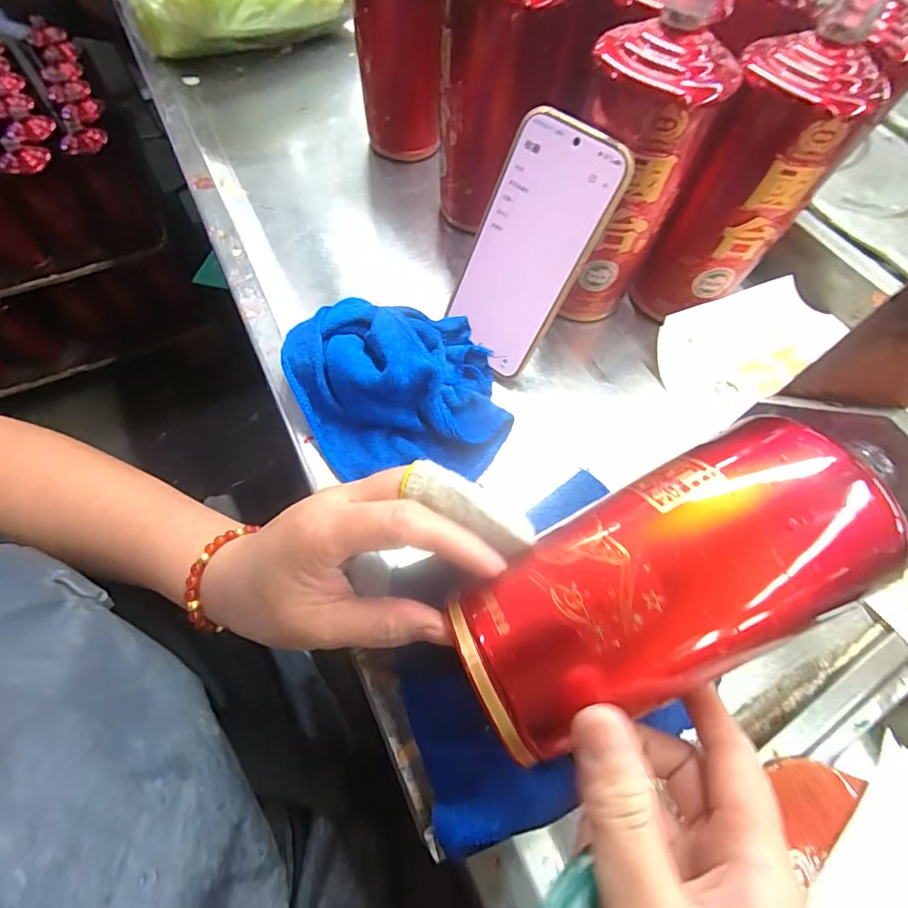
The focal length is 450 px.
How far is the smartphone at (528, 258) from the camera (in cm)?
30.2
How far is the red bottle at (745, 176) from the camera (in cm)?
30.7
